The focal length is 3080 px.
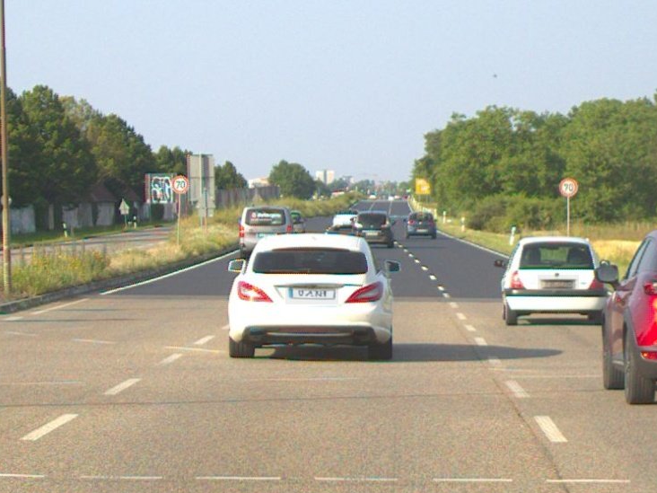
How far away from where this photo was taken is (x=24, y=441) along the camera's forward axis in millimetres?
22638

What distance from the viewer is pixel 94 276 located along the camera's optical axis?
64786mm

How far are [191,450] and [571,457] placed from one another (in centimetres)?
272

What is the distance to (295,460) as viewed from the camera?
21075 mm

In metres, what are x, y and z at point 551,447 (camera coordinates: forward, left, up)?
(22.48, -1.63, -1.46)

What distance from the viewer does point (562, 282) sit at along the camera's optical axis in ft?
156

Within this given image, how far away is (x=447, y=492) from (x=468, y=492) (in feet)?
0.42

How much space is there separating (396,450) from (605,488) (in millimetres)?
3382

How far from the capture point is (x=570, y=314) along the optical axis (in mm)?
47669

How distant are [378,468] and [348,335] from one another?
516 inches

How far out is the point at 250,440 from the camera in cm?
2309

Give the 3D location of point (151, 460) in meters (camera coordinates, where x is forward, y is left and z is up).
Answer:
(20.98, 1.21, -1.45)

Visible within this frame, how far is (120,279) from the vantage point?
6637 cm

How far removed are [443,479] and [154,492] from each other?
2003 millimetres

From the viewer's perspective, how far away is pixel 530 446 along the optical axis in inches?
885

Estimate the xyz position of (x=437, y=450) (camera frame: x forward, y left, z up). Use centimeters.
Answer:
(2211, -78, -146)

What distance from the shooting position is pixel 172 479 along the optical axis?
19.3m
